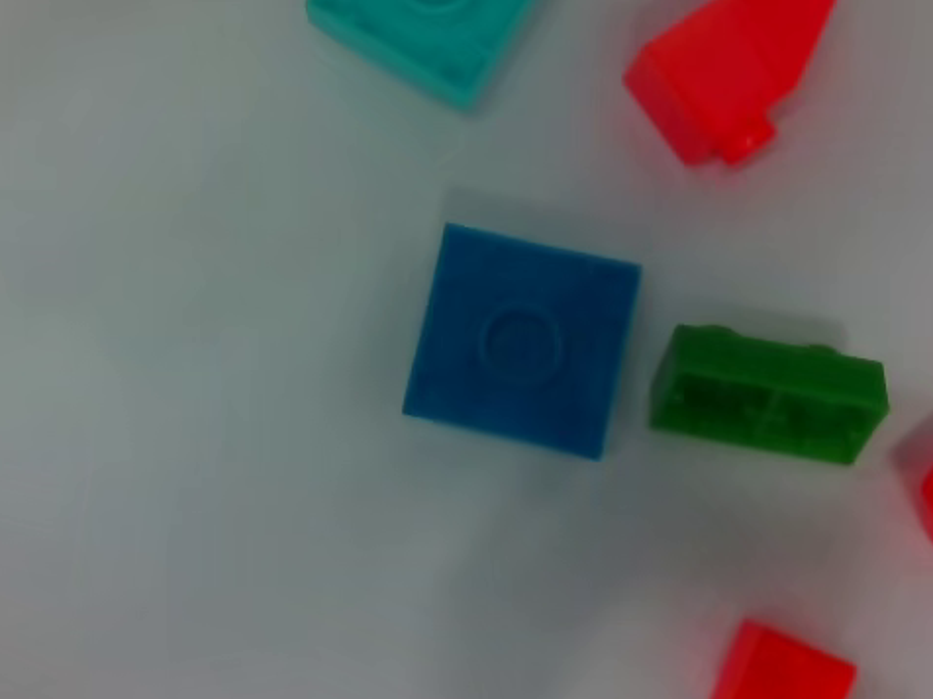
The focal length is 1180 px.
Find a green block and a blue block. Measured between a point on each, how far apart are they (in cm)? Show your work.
Green block: at (810, 402), depth ≈ 18.4 cm
Blue block: at (528, 320), depth ≈ 18.9 cm
Difference across the image ≈ 4.4 cm
Depth difference = 18.9 - 18.4 = 0.5 cm
Distance = √(difference across the image² + depth difference²) = √(4.4² + 0.5²) = 4.4 cm
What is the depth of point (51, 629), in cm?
19.6
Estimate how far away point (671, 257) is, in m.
0.198
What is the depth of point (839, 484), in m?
0.192
